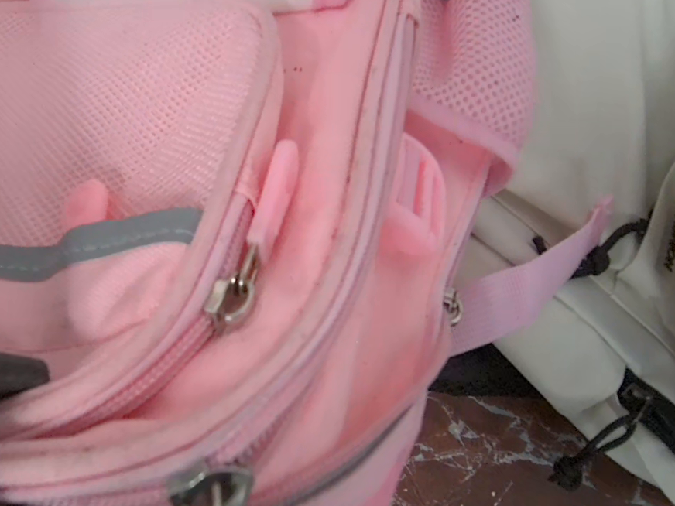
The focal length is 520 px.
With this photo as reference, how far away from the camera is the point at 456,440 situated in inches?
11.71

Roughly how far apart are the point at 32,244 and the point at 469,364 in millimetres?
240

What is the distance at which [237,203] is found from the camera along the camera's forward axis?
10.4 cm

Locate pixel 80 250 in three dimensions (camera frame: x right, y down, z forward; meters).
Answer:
(-0.055, -0.001, 0.103)

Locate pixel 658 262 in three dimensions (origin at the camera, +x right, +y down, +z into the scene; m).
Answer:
(0.146, 0.005, 0.293)

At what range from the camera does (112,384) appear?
0.283 feet

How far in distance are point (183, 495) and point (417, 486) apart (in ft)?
0.765

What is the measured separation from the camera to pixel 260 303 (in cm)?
9.8

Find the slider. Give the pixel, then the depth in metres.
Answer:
(208,494), 0.079 metres

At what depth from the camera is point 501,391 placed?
11.91 inches

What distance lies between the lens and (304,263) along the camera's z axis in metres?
0.103

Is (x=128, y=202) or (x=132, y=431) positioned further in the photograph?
(x=128, y=202)

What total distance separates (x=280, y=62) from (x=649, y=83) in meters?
0.255

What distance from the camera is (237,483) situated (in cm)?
8.1

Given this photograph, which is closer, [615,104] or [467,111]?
[467,111]

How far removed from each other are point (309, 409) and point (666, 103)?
29.0 cm

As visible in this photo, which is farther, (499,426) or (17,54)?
(499,426)

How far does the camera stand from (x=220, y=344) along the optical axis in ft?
0.308
